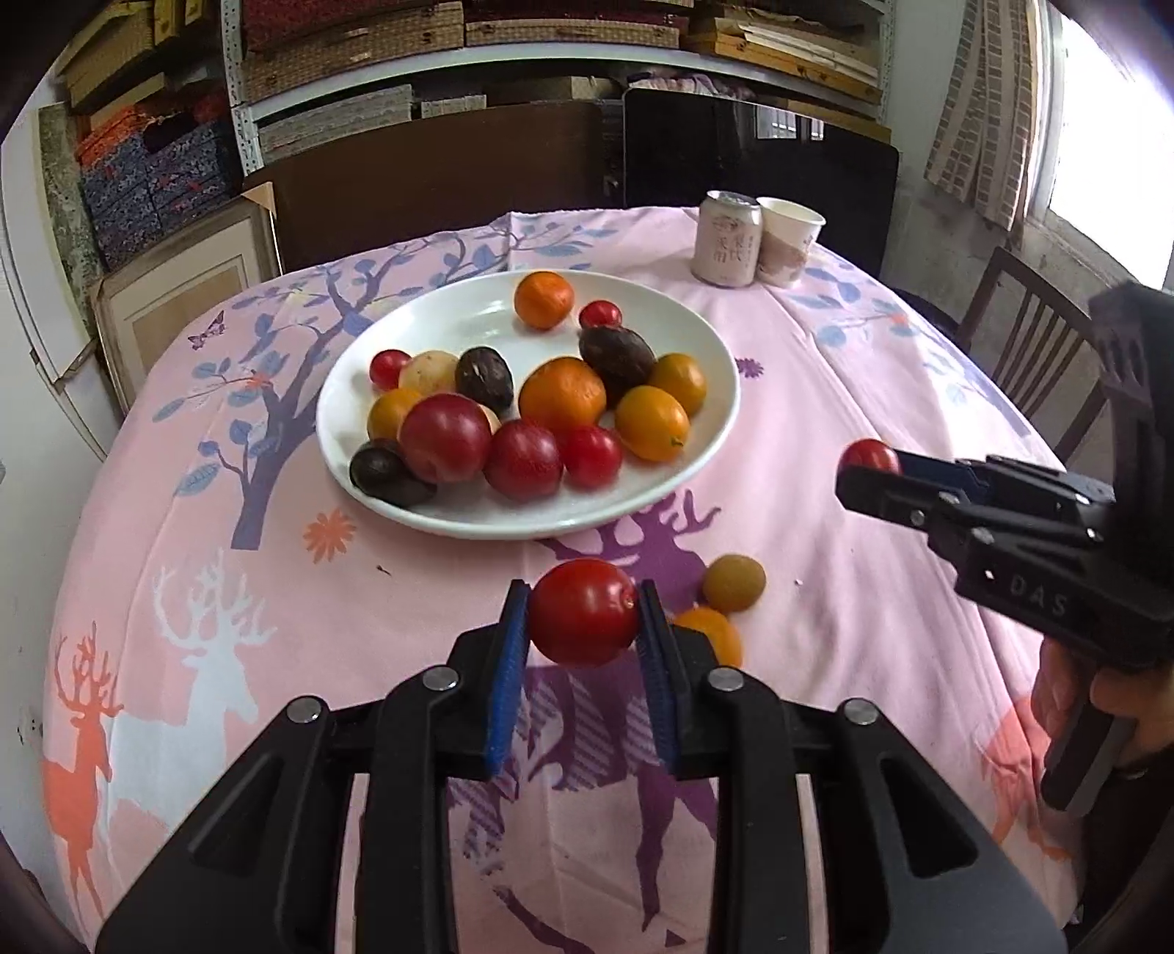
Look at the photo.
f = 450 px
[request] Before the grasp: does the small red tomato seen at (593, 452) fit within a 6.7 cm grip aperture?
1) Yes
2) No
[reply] 1
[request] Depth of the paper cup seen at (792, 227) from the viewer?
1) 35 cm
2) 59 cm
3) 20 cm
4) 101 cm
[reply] 1
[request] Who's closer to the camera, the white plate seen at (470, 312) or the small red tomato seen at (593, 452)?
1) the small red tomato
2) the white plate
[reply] 1
